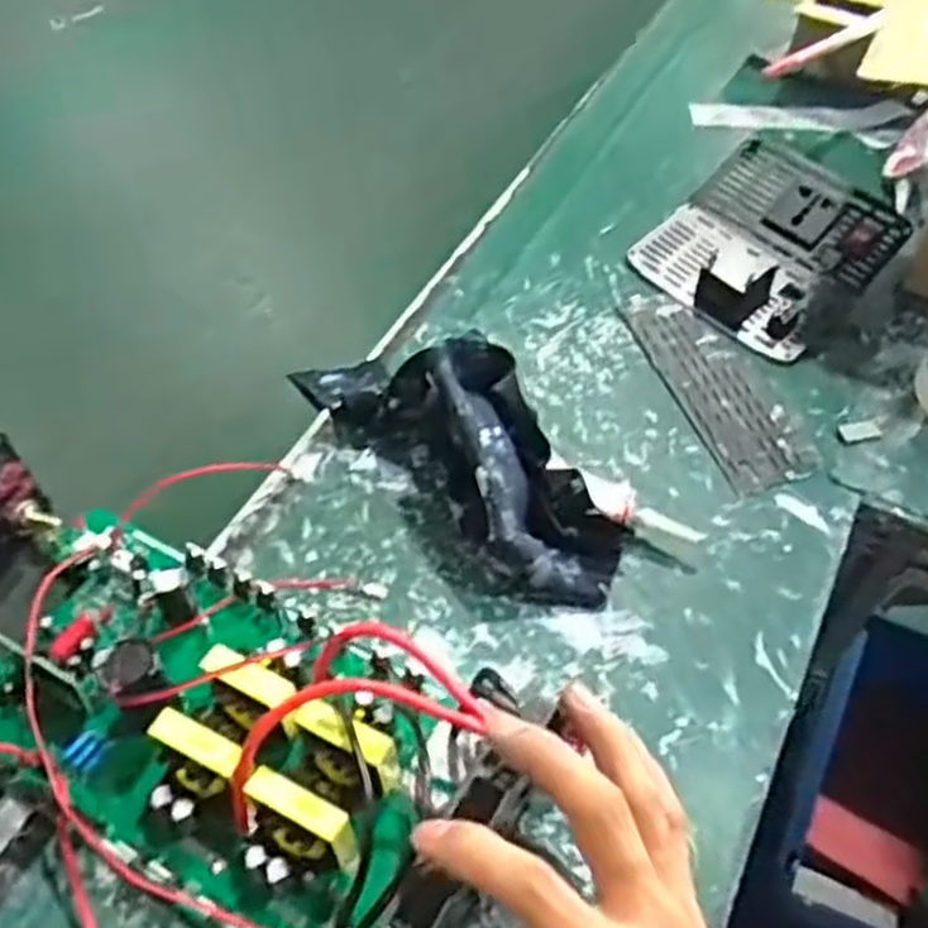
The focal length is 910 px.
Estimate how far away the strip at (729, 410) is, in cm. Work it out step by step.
Opposite edges: (661, 302), (782, 484)
Actual size ≈ 13.0 cm
Size in pixels = sqrt((782 - 661)^2 + (484 - 302)^2) = 219 px
Depth = focal length * actual size / size in pixels = 910 * 13.0 / 219 = 54.0 cm
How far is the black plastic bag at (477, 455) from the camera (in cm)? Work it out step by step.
Opposite edges: (290, 375), (603, 605)
Actual size ≈ 20.3 cm
Size in pixels = sqrt((603 - 290)^2 + (605 - 375)^2) = 388 px
Depth = focal length * actual size / size in pixels = 910 * 20.3 / 388 = 47.6 cm
